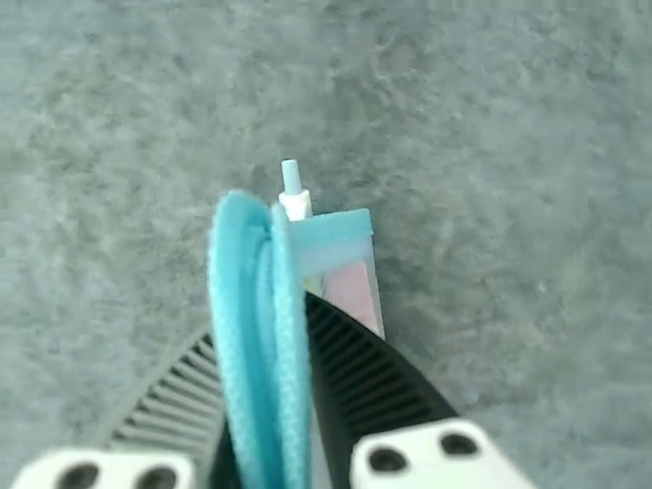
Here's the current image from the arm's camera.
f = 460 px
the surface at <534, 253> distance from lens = 187 millimeters
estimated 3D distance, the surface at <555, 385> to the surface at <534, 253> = 56 millimeters
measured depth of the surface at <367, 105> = 176 millimeters
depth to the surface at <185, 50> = 167 millimeters
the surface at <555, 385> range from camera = 191 millimeters
